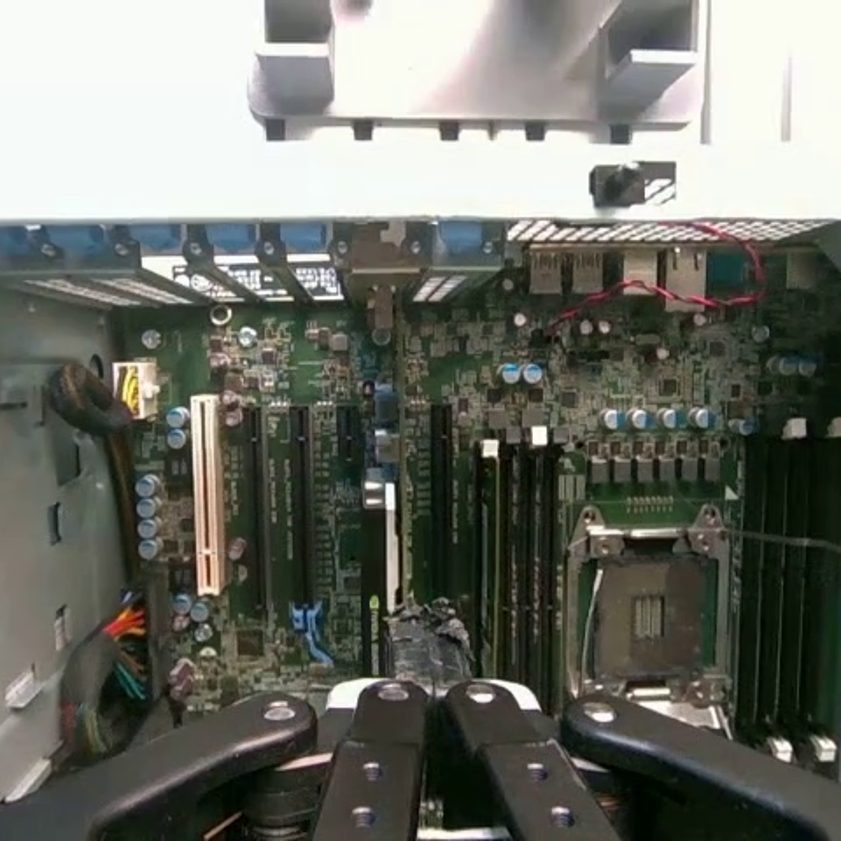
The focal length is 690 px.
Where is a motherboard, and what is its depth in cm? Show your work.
Location: (507, 459)
Edge pixels: (139, 481), (760, 479)
Size in the image = √((760 - 139)² + (481 - 479)²) = 621 px
Real size ≈ 27.8 cm
Distance from the camera = focal length × real size / size in the image = 690 × 27.8 / 621 = 30.9 cm
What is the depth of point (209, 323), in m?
0.301
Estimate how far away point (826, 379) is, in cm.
31.0
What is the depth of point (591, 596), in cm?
31.5
